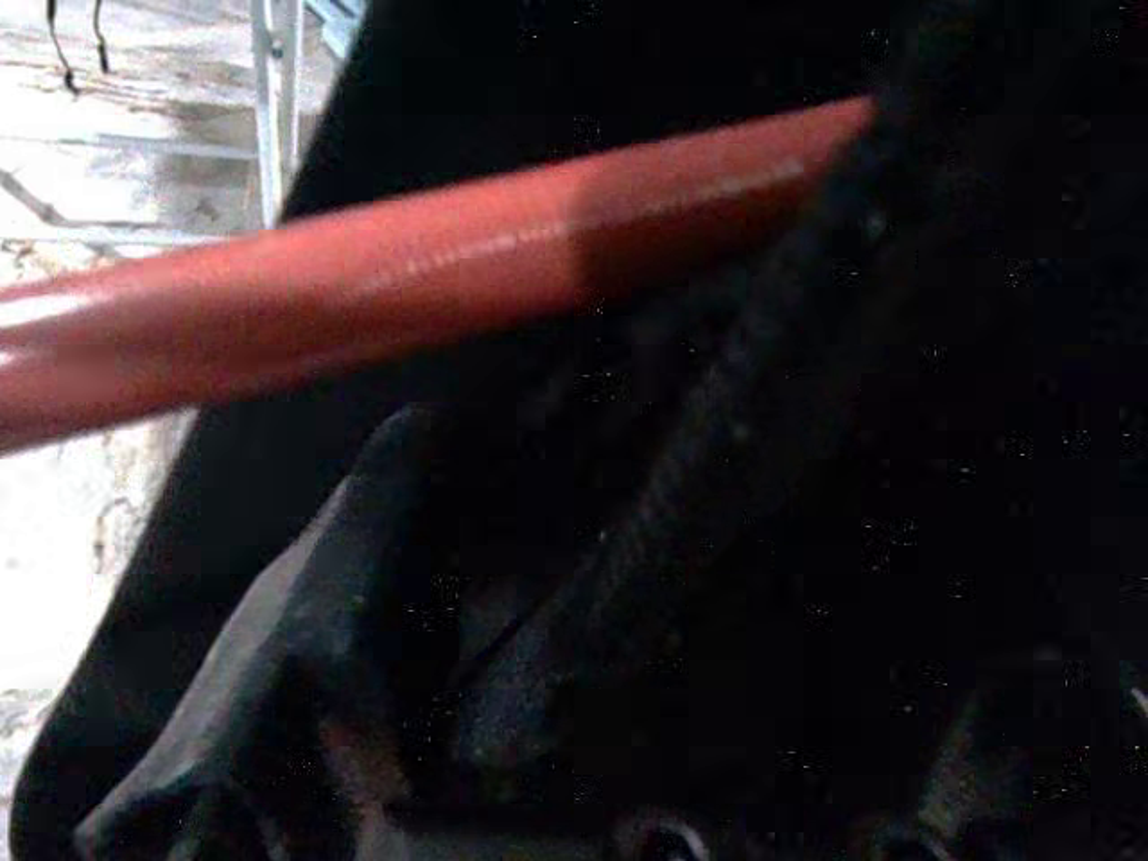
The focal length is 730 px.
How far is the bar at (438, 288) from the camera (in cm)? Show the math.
Actual size ≈ 1.4 cm
Edge pixels: (416, 195), (451, 341)
Apparent size = √((451 − 416)² + (341 − 195)²) = 150 px
Depth = focal length × actual size ÷ apparent size = 730 × 1.4 ÷ 150 = 6.8 cm
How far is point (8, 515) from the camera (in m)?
0.782
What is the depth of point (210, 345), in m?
0.060
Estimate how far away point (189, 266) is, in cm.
6.1
